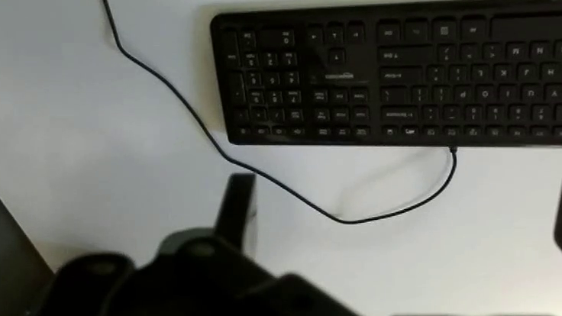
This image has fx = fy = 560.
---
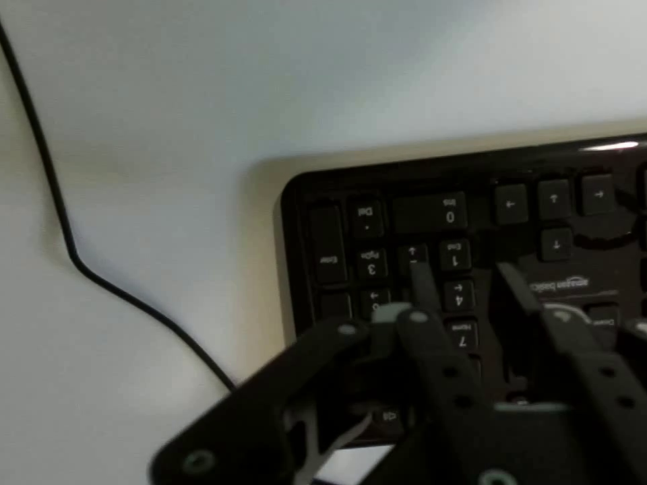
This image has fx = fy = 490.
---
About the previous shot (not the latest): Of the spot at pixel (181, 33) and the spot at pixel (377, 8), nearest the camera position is the spot at pixel (377, 8).
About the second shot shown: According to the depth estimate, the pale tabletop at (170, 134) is 24.1 centimetres from the camera.
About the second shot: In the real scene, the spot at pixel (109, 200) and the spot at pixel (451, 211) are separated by 16.5 centimetres, point to point.
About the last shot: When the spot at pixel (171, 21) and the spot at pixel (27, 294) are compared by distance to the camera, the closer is the spot at pixel (171, 21).
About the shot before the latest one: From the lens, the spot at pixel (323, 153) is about 58.6 centimetres away.
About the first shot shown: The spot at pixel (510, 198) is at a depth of 55.6 centimetres.
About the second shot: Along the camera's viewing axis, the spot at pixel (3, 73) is 24.4 centimetres out.
